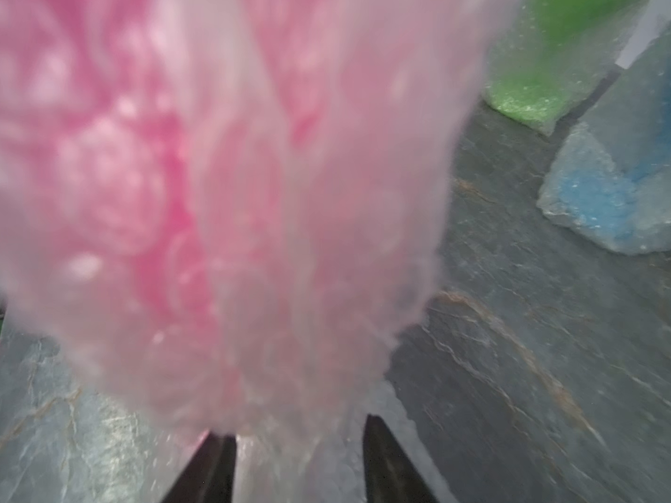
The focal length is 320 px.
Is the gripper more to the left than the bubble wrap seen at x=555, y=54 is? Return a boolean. true
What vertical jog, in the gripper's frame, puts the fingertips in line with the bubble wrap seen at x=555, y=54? 4.4 in up
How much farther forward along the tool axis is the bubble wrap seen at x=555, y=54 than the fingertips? approximately 9.4 in
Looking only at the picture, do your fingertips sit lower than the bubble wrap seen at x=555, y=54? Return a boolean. true
